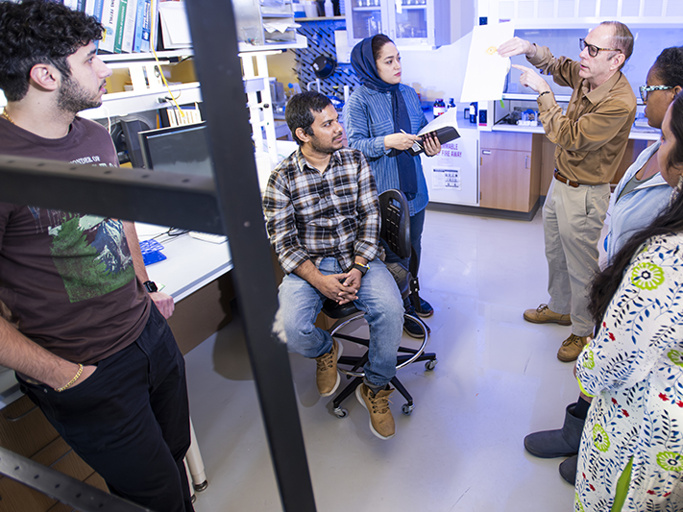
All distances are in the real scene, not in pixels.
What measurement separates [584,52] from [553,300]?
50.2 inches

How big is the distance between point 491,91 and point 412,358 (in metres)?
1.37

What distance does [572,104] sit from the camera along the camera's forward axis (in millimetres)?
2307

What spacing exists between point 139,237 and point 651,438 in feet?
6.94

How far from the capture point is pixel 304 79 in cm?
492

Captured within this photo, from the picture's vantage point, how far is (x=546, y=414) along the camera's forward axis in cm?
214

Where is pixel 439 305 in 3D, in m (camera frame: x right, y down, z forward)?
(0.60, 0.31, 3.05)

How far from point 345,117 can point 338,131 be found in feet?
1.81

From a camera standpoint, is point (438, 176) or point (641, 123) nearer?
point (641, 123)

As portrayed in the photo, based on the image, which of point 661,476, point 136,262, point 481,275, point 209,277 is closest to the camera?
point 661,476

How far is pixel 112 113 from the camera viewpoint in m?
1.96

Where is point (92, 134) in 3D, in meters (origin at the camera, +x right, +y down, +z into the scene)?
(-0.63, -0.31, 1.31)

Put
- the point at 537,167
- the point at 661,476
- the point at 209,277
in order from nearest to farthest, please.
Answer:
the point at 661,476
the point at 209,277
the point at 537,167

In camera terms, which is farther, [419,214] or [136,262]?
[419,214]

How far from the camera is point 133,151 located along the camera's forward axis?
231 cm

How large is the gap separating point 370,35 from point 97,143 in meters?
3.17

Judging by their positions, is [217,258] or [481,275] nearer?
[217,258]

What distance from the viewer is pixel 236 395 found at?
8.09ft

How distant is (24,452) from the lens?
58.2 inches

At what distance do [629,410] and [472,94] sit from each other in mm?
1780

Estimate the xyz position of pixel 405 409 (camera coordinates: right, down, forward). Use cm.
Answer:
(29, 68, 220)

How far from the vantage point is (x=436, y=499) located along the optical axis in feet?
5.96

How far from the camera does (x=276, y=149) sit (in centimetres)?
311
